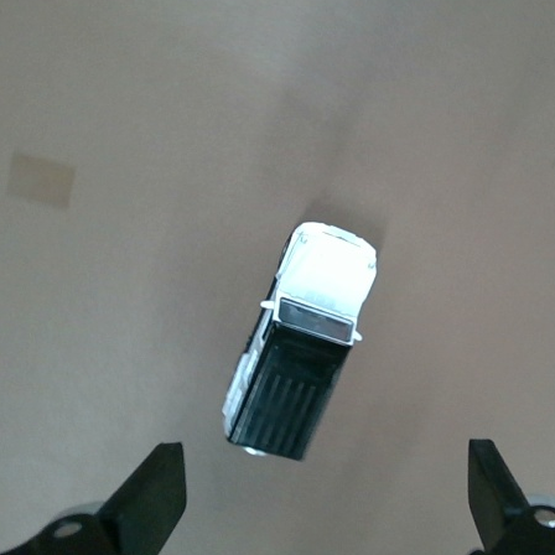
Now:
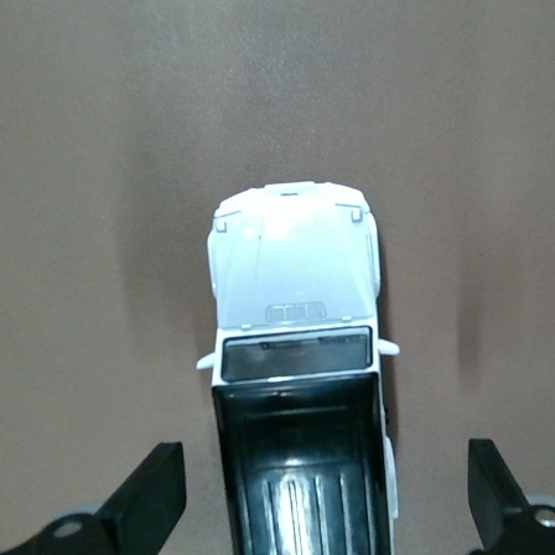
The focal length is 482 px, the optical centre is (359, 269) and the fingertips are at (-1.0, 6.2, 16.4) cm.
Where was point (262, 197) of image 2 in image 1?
[329, 237]
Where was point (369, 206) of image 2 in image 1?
[376, 263]
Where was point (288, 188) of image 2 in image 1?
[341, 236]
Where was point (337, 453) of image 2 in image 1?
[316, 375]
